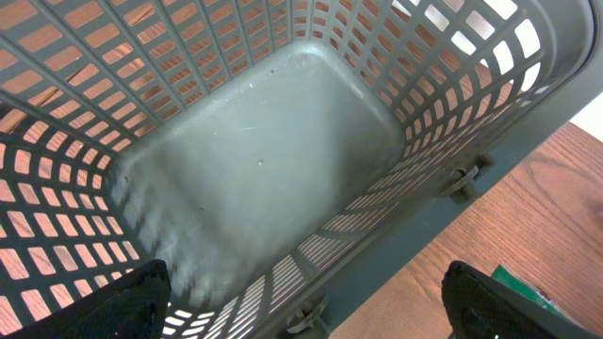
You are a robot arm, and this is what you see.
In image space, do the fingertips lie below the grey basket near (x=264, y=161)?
yep
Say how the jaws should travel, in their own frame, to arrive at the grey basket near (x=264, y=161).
left: 5.3 centimetres, down: 9.5 centimetres, forward: 29.8 centimetres
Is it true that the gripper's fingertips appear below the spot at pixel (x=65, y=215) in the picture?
yep
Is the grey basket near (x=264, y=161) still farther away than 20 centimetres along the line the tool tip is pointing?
yep
